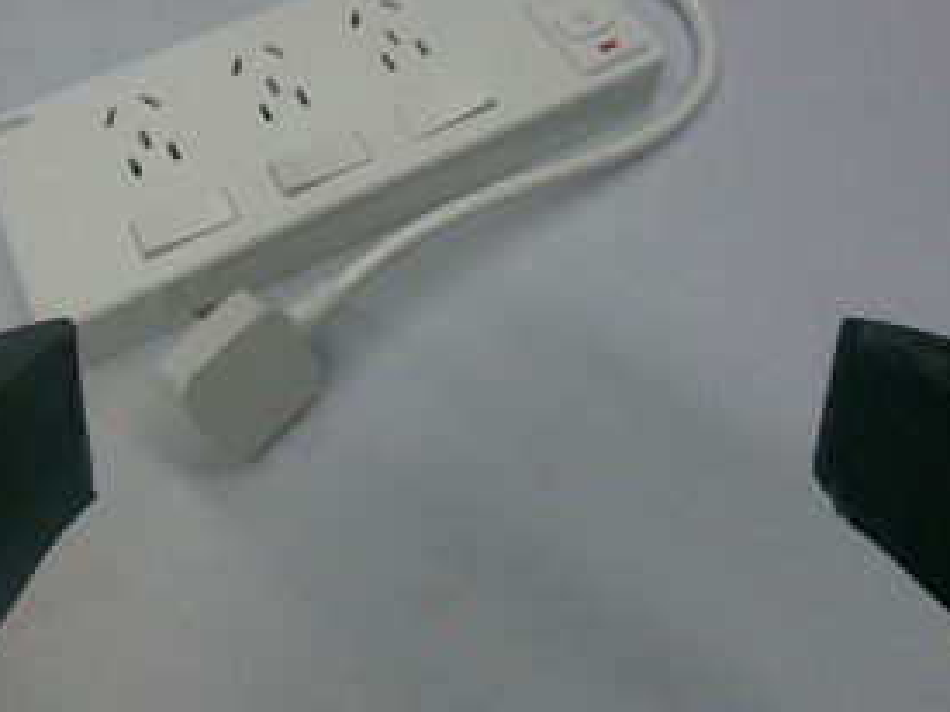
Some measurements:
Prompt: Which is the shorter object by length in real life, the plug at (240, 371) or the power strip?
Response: plug

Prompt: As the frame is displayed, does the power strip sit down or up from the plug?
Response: up

